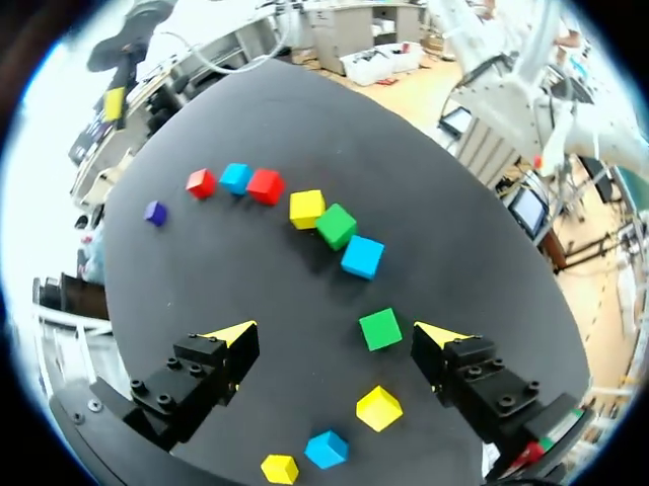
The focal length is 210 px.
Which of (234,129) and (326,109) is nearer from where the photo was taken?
(326,109)

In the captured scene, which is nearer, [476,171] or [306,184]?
[306,184]

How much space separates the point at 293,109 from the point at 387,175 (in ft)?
0.698

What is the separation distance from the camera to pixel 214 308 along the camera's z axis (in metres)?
0.224

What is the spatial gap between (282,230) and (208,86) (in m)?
2.028

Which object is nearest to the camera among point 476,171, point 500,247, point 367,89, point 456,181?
point 500,247

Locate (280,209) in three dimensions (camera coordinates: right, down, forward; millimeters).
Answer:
(-65, -47, 250)

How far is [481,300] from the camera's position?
18.7 centimetres

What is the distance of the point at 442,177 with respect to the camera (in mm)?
236

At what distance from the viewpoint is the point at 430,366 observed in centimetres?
7.9

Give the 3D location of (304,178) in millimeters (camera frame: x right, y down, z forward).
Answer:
(-37, -88, 259)

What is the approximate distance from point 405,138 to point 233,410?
0.425 meters

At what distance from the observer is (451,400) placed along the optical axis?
0.183ft

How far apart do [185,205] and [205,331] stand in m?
0.203

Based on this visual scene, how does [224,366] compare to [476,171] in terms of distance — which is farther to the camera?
[476,171]

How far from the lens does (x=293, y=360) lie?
0.196m

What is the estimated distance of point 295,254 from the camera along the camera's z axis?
9.07 inches

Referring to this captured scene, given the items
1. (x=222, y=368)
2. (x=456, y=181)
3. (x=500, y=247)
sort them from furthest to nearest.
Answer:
1. (x=456, y=181)
2. (x=500, y=247)
3. (x=222, y=368)

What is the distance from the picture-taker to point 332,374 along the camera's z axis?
18.8 cm

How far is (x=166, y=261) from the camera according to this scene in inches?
10.05

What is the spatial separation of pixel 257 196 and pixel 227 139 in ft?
0.587

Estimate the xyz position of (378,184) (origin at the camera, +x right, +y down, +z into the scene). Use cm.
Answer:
(5.3, -7.5, 24.3)

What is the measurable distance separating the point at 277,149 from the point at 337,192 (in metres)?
0.124
